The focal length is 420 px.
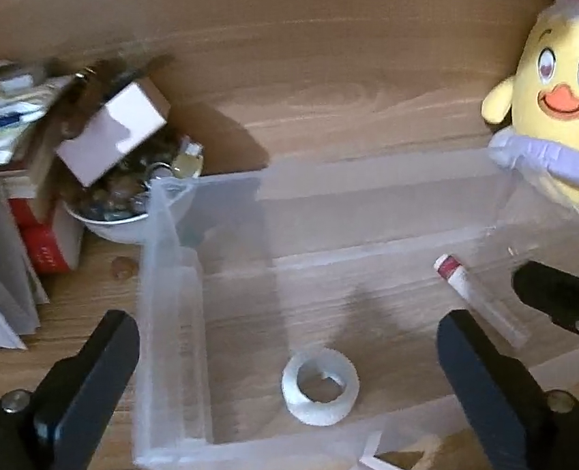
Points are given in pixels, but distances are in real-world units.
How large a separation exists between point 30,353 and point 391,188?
0.892 ft

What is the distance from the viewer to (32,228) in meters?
0.24

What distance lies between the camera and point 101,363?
8.6cm

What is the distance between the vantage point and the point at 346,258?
0.30m

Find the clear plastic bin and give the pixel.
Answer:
(179,306)

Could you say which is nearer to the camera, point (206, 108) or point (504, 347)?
point (504, 347)

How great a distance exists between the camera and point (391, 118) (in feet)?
1.24

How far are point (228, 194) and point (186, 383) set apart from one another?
0.11 m

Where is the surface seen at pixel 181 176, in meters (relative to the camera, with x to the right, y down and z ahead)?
(-0.074, -0.040, 0.281)

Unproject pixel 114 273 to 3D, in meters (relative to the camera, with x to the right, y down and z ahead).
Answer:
(-0.129, 0.030, 0.291)

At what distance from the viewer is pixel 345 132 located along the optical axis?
1.231ft

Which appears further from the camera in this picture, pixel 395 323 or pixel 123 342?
pixel 395 323

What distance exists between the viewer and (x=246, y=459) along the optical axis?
13.8 cm

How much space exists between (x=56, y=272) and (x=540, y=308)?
29.5cm

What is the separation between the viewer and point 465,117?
39.1cm

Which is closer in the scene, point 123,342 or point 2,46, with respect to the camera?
point 123,342

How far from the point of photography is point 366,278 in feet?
0.94

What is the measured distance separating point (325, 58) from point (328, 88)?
1.10 inches
